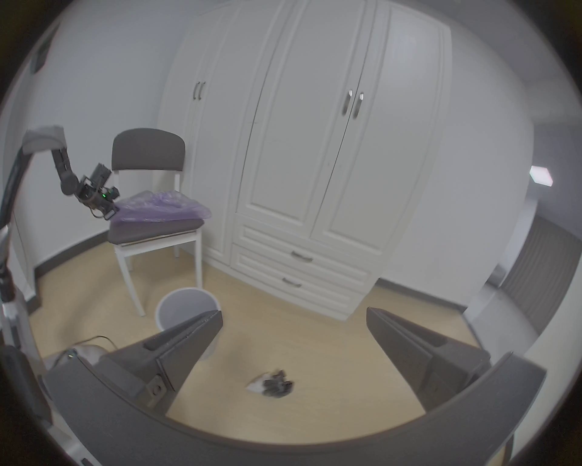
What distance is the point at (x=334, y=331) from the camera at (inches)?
About 31.2 inches.
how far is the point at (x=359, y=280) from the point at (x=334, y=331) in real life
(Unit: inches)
About 13.5 inches.
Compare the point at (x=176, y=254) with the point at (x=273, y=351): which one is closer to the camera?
The point at (x=273, y=351).
